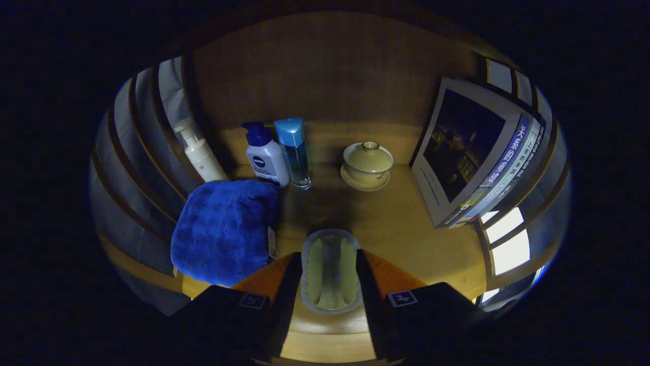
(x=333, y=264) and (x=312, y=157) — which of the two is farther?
(x=312, y=157)

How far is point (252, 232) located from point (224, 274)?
75 millimetres

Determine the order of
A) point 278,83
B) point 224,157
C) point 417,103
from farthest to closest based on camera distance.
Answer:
point 224,157
point 417,103
point 278,83

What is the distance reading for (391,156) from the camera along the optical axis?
27.0cm

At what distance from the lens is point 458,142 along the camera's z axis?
17.4cm

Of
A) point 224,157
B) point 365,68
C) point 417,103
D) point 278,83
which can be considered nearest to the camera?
point 365,68

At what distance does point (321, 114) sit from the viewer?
257mm

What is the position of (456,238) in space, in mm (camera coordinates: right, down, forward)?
(224, 99, 221)

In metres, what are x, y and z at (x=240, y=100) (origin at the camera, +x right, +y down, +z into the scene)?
(-0.158, -0.180, 0.220)

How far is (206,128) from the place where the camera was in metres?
0.260

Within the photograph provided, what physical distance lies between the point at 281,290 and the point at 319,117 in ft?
0.919

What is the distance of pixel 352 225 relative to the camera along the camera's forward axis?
0.253 m

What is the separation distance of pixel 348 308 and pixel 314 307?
0.041 m

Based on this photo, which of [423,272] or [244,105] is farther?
[244,105]

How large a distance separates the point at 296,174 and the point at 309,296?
0.210 m

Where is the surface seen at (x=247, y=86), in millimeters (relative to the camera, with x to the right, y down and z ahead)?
(-139, -198, 198)

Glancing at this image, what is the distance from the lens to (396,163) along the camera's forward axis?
0.352 meters

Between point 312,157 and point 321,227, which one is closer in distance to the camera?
point 321,227

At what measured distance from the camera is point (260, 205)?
0.663 feet

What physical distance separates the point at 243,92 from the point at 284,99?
7.8 cm

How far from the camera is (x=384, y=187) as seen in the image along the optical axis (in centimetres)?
30.4

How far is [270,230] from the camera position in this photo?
206 mm

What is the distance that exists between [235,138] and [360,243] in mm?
330
